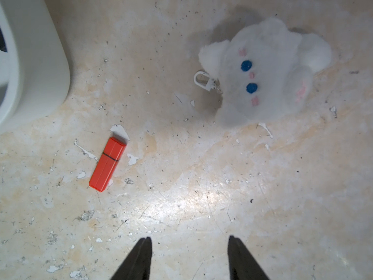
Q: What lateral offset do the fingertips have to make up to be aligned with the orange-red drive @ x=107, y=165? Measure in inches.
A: 3.0 in left, roughly.
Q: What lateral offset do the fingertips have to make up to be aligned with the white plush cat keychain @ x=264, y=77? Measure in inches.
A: 2.2 in right, roughly.
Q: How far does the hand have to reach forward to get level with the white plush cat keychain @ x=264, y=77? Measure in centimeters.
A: Roughly 6.6 cm ahead of the tips.
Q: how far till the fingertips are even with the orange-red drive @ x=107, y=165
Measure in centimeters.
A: About 8.6 cm along the axis.
